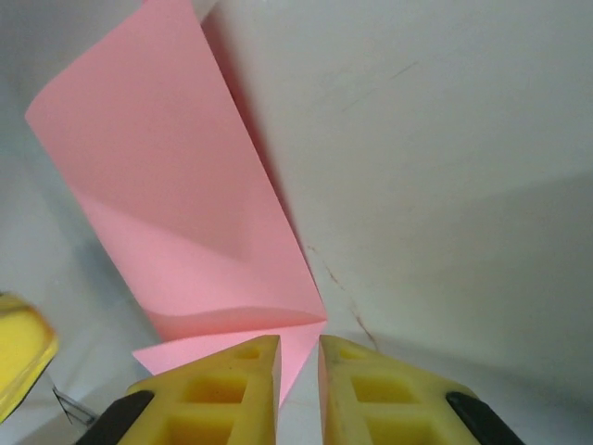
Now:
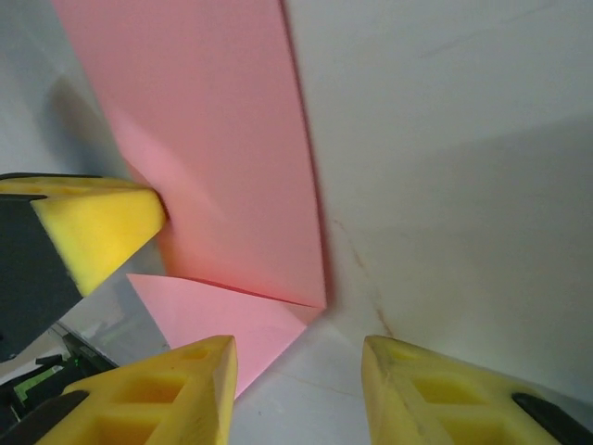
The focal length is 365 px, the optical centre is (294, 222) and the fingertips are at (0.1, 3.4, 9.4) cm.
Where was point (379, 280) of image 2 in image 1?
[352, 291]
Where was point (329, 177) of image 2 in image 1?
[297, 210]
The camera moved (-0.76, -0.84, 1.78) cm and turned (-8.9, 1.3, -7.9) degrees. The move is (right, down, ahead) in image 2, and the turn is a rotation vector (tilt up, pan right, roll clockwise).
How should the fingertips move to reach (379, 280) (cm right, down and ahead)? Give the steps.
Same point in image 1: (352, 291)
Lens distortion: small
With the camera's turn undone = (352, 291) rotated by (8.9, -1.3, 7.9) degrees = (337, 240)
Shift in x = 337 - 379 = -42 px
Pixels from centre = 337 - 294 = 43 px
Depth = (focal length * move right - pixels from centre * move ahead) / shift = (365 * (-0.76) - 43 * 1.78) / (-42) = (-277.4 - 76.54) / (-42) = -353.94 / (-42) = 8.4 cm
Right of the camera = (x - centre x) * depth / focal length = (379 - 294) * 8.4 / 365 = 2.0 cm
Down from the camera = (y - centre y) * depth / focal length = (280 - 222) * 8.4 / 365 = 1.3 cm
From the fingertips = (right, down, depth) - fingertips = (2.0, 1.3, 8.4) - (0.1, 3.4, 9.4) = (1.9, -2.1, -1.0) cm
If I closed now, would that point be between the fingertips? no
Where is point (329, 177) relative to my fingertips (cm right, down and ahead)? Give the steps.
Same point in image 1: (297, 210)
Lens distortion: small
With the camera's turn undone = (297, 210) rotated by (8.9, -1.3, 7.9) degrees = (294, 153)
Shift in x = 294 - 329 = -35 px
Pixels from centre = 294 - 294 = 0 px
Depth = (focal length * move right - pixels from centre * move ahead) / shift = (365 * (-0.76) - 0 * 1.78) / (-35) = (-277.4 - 0) / (-35) = -277.4 / (-35) = 7.9 cm
Right of the camera = (x - centre x) * depth / focal length = (329 - 294) * 7.9 / 365 = 0.8 cm
Down from the camera = (y - centre y) * depth / focal length = (177 - 222) * 7.9 / 365 = -1.0 cm
From the fingertips = (right, down, depth) - fingertips = (0.8, -1.0, 7.9) - (0.1, 3.4, 9.4) = (0.7, -4.4, -1.5) cm
If I closed now, would that point be between the fingertips? no
